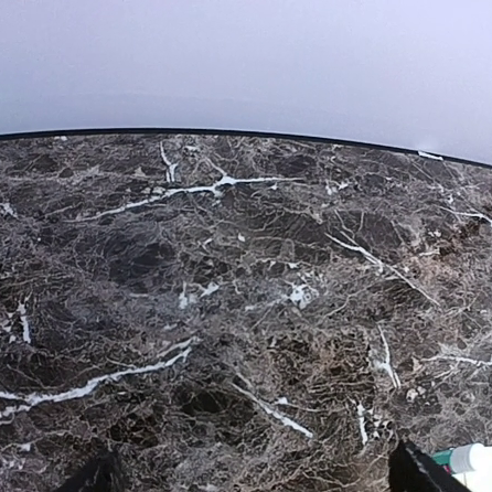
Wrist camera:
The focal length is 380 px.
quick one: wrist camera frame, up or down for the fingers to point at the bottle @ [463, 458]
down
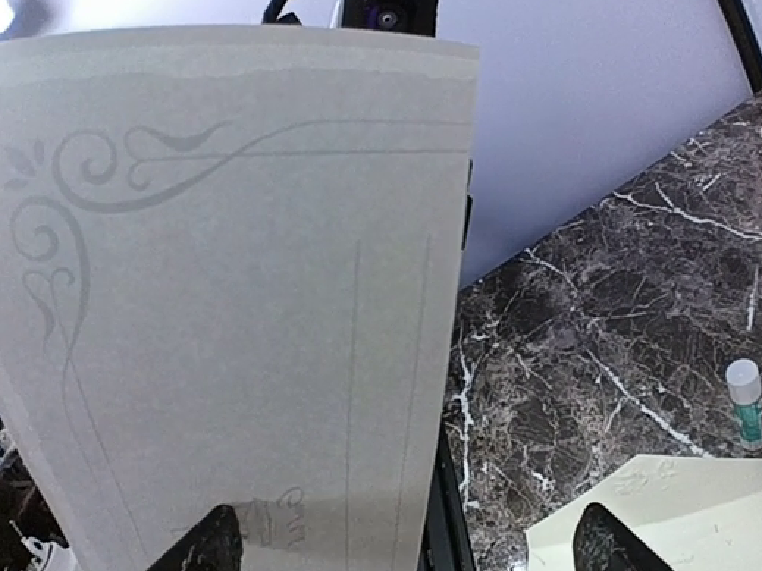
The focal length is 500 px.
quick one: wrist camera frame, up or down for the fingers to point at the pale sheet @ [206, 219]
up
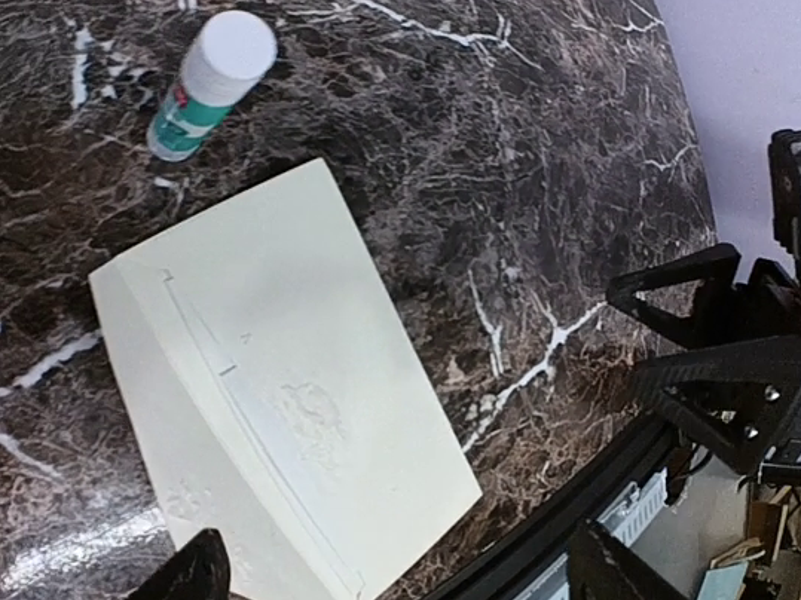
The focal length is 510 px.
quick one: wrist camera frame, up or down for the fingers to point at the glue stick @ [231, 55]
up
